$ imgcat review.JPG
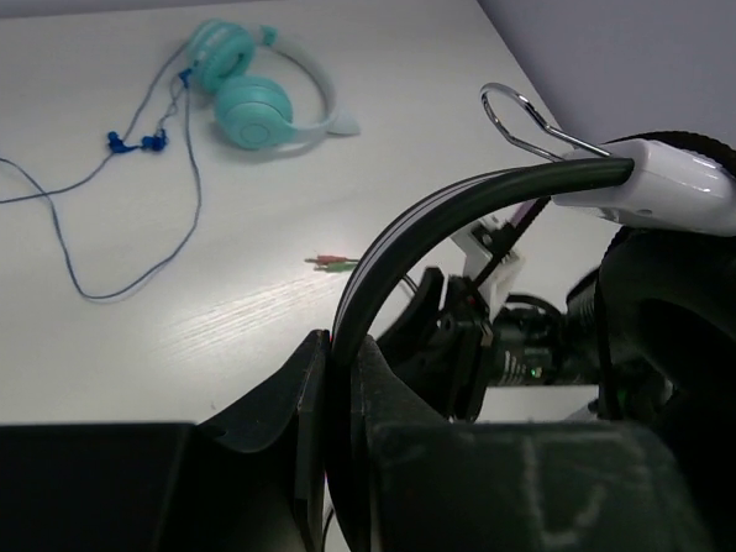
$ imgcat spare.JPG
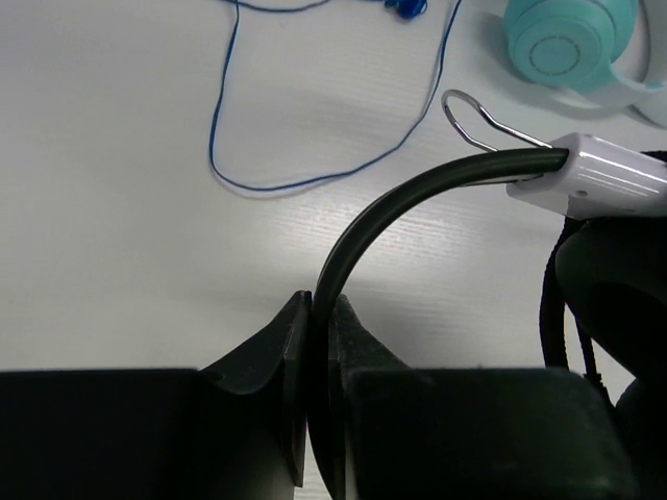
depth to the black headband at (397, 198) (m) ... 0.118
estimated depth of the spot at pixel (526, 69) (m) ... 0.306
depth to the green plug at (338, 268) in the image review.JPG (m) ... 0.564
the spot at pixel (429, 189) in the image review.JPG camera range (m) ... 0.659
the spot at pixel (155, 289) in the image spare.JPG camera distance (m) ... 0.241
